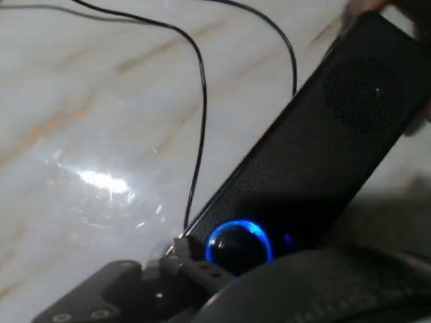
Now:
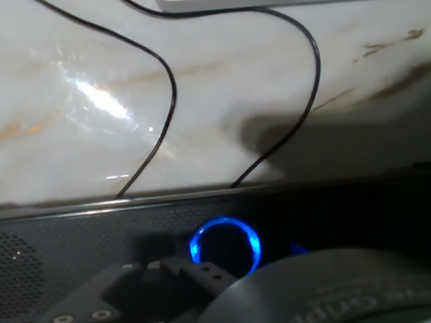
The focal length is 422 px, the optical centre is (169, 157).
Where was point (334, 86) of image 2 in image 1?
[328, 16]
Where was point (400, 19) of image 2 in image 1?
out of view
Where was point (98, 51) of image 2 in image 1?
[120, 34]
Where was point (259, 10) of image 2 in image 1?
out of view
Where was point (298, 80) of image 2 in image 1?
[296, 18]
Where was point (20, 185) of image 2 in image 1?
[75, 167]
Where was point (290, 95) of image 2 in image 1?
[293, 32]
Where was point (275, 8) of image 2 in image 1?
out of view
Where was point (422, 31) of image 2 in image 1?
out of view
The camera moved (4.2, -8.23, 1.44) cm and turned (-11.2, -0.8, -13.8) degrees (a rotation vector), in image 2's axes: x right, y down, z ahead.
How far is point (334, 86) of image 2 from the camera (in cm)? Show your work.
Same point in image 1: (328, 16)
Lens distortion: small
With the camera's turn undone = (328, 16) rotated by (11.2, 0.8, 13.8) degrees = (390, -35)
Shift in y = -35 - 86 = -121 px
Pixels from centre = -35 - 157 = -192 px
Depth = (focal length · move down - pixels from centre · move ahead) / shift = (422 · (-8.23) - (-192) · 1.44) / (-121) = (-3473.06 - (-276.48)) / (-121) = -3196.58 / (-121) = 26.4 cm
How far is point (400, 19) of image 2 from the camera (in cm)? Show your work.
Same point in image 1: out of view, so can't triangulate
Depth ≈ 26.1 cm
